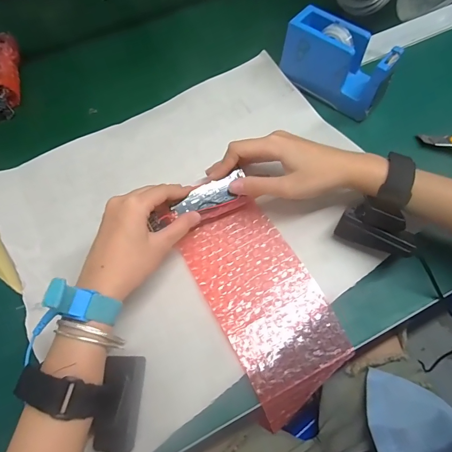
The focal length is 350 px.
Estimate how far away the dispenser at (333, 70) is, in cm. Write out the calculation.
Opposite edges: (284, 38), (386, 88)
Actual span ≈ 13.8 cm
Apparent span = sqrt((386 - 284)^2 + (88 - 38)^2) = 114 px
Distance from the camera = focal length * actual span / apparent span = 350 * 13.8 / 114 = 42.4 cm
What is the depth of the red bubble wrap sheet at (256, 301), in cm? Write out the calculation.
Opposite edges: (205, 209), (303, 404)
Actual span ≈ 21.4 cm
Apparent span = sqrt((303 - 205)^2 + (404 - 209)^2) = 218 px
Distance from the camera = focal length * actual span / apparent span = 350 * 21.4 / 218 = 34.4 cm
